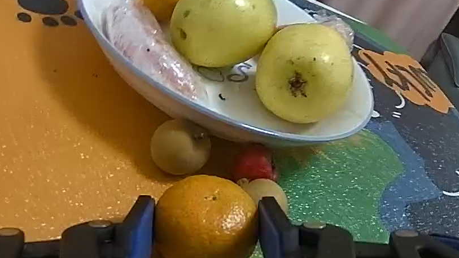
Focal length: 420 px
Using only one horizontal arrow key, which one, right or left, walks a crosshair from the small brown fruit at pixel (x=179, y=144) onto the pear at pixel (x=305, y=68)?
right

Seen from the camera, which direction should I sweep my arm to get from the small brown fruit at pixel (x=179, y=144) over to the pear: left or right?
right

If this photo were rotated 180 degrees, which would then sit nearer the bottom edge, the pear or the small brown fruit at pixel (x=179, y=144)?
the pear

